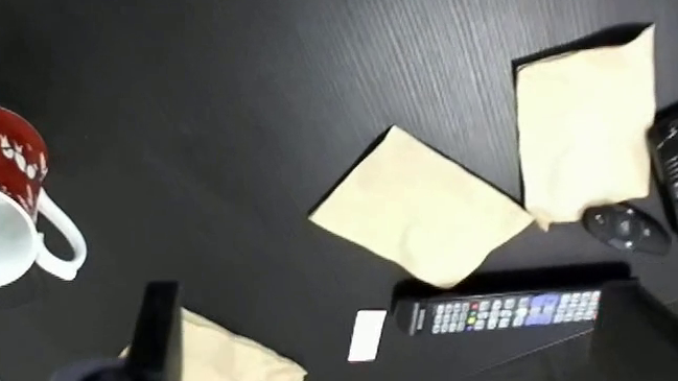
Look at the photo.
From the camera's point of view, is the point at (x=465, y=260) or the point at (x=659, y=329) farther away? The point at (x=465, y=260)
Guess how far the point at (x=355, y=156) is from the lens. 611 millimeters
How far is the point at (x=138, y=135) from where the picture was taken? 556 millimeters
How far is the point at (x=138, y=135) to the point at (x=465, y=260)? 322 millimeters
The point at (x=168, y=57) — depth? 524 millimeters
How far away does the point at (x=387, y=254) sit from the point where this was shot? 687 millimeters
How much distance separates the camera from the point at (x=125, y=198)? 590 millimeters
